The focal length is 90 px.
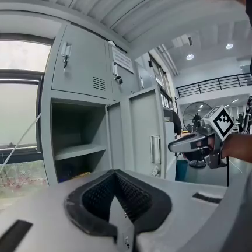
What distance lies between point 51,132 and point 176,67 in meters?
7.77

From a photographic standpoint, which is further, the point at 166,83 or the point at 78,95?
the point at 166,83

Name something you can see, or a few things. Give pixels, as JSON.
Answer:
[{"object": "door", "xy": [145, 135]}]

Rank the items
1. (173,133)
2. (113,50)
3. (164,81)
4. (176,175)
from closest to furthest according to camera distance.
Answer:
(113,50) → (173,133) → (176,175) → (164,81)

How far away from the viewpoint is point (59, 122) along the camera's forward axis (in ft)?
1.85

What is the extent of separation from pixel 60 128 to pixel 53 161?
45.3cm

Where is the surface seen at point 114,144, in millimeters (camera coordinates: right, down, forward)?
(-54, 89, 417)

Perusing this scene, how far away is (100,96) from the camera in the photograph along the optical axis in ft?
1.30

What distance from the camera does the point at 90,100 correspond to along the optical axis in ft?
1.15

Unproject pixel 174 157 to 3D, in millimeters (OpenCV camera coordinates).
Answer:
(691, 444, 1161)

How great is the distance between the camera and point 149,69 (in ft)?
7.33

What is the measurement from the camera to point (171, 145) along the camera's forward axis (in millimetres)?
238

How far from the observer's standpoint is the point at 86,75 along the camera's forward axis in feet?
1.13

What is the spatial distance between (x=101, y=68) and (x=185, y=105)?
23.061 feet

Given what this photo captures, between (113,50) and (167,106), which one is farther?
(167,106)

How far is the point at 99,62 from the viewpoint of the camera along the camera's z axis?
1.325 feet

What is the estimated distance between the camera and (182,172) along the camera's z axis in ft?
4.49

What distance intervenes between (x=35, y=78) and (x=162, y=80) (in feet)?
17.67
